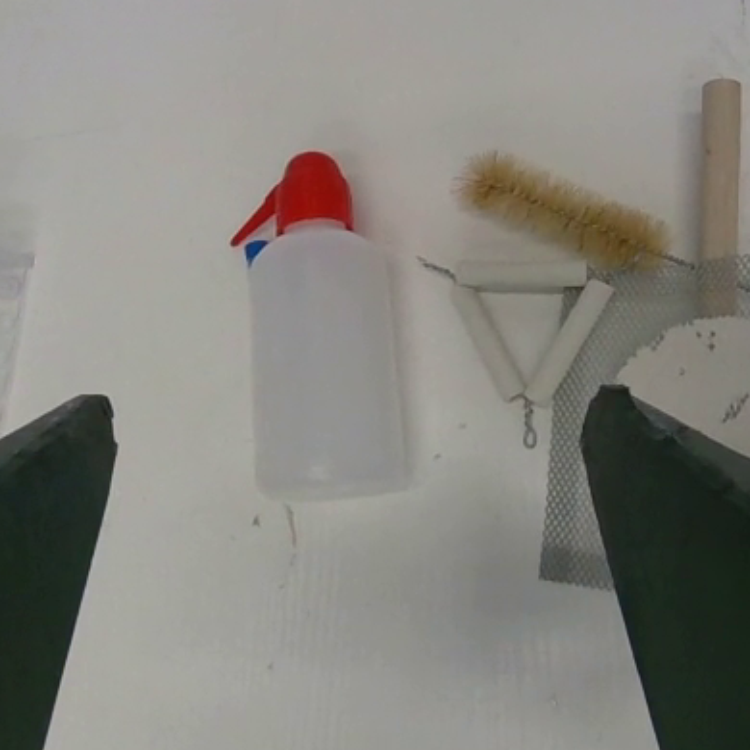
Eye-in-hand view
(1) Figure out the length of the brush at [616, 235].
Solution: roughly 91 mm
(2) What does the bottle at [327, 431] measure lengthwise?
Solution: roughly 148 mm
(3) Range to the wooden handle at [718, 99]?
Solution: roughly 320 mm
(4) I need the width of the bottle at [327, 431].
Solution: roughly 59 mm
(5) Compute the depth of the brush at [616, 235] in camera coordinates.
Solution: roughly 335 mm
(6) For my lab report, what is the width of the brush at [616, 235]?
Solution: roughly 26 mm
